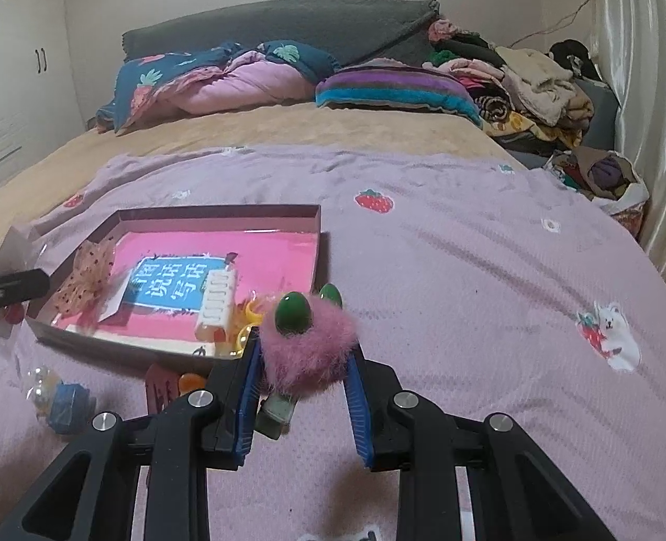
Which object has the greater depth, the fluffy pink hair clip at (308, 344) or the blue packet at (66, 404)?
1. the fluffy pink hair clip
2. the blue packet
2
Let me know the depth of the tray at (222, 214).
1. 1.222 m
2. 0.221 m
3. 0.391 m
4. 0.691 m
3
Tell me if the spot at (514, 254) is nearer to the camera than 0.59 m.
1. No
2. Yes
2
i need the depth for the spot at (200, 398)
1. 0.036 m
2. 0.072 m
2
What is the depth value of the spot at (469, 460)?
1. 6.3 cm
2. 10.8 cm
1
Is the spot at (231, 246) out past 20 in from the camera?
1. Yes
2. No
2
